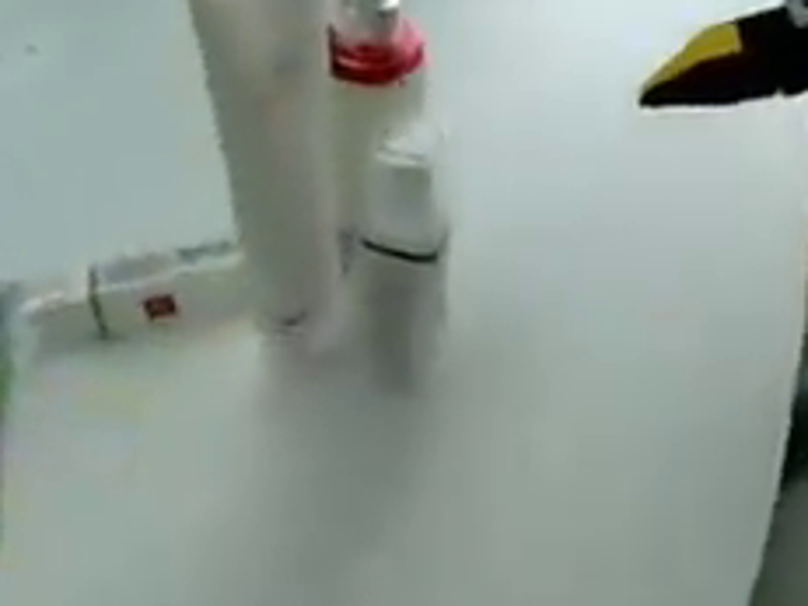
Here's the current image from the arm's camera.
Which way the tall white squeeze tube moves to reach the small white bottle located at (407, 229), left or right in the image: right.
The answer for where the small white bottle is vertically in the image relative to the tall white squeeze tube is down.
